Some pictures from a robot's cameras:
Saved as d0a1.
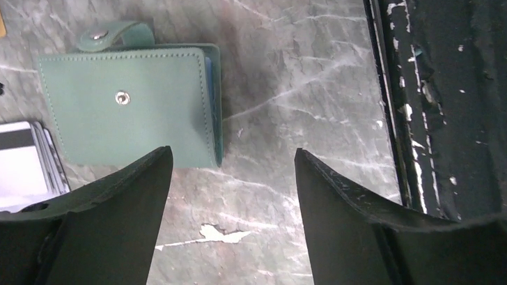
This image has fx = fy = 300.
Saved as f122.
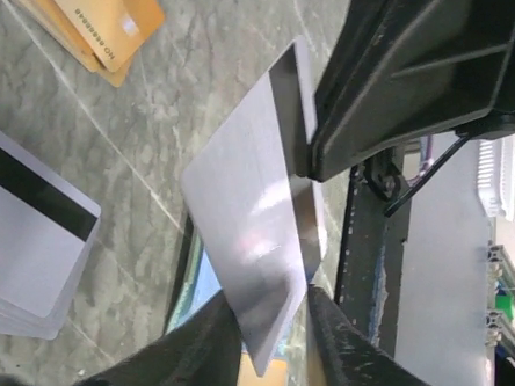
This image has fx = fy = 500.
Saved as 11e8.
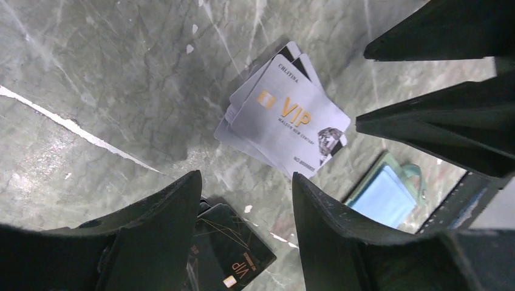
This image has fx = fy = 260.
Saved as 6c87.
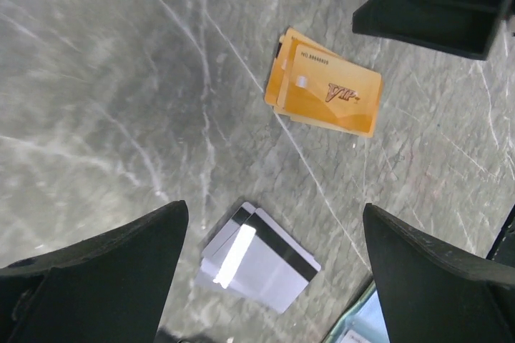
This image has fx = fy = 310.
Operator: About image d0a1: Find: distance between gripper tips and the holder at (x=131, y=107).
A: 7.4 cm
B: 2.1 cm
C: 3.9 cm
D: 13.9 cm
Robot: A
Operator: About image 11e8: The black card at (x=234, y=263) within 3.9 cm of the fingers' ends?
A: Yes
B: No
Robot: B
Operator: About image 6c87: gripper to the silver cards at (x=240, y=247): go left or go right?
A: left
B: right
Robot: A
